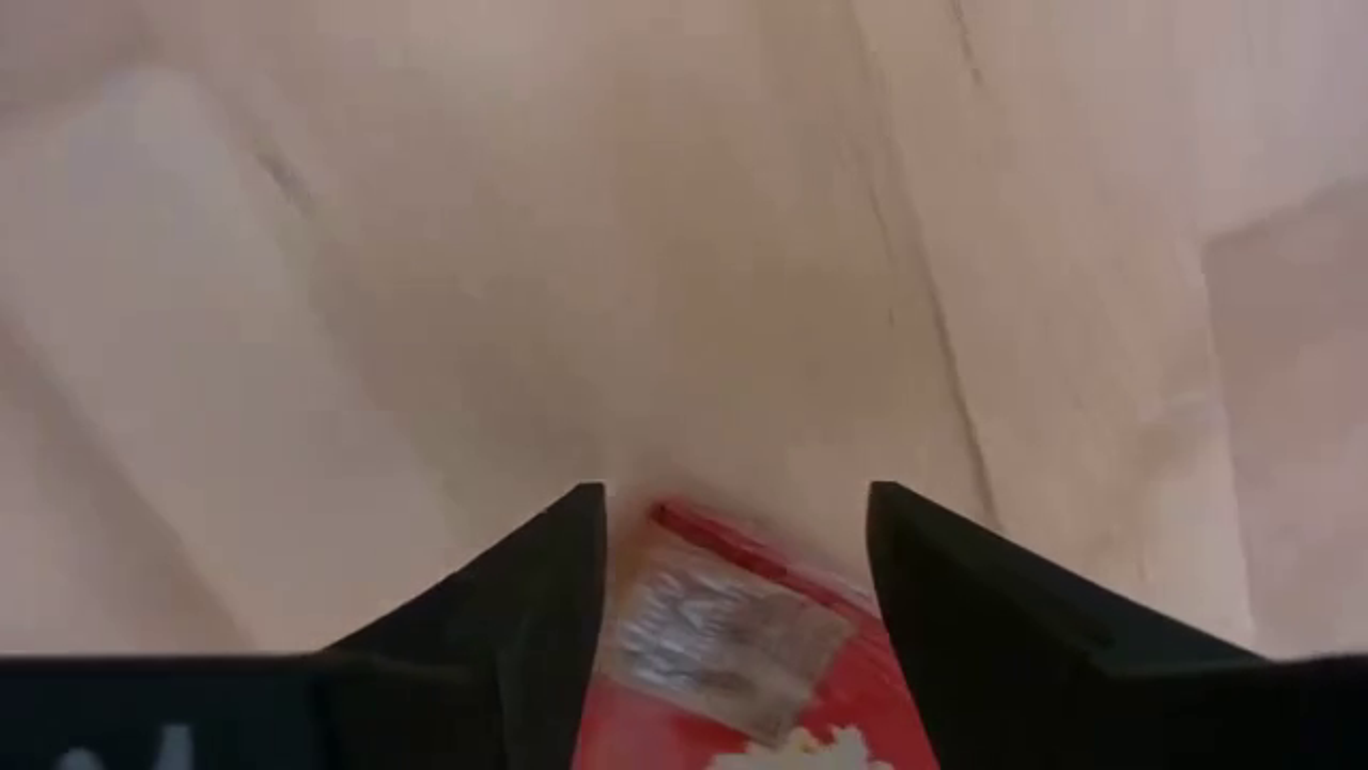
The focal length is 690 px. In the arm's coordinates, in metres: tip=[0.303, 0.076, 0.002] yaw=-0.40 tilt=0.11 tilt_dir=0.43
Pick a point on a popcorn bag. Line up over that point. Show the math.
Popcorn bag: at (749, 676)
Spot straight below the gripper: (733, 472)
Error right in the picture ≈ 0.002 m
Error up in the picture ≈ -0.035 m
Picture right, in the arm's axes = (cos(yaw), sin(yaw)) = (cos(-0.40), sin(-0.40)) = (0.921, -0.389)
Picture up, in the arm's axes = (-sin(yaw), cos(yaw)) = (0.389, 0.921)
Move = error right * picture right + error up * picture up = 0.002 * (0.921, -0.389) + (-0.035) * (0.389, 0.921) = (-0.012, -0.033) m
Goal = tip + move = (0.303, 0.076) + (-0.012, -0.033) = (0.291, 0.043) m
Length of the move = sqrt((-0.012)^2 + (-0.033)^2) = 0.035 m
Already lined up (within 0.02 m)? 0.035 >= 0.02, so no
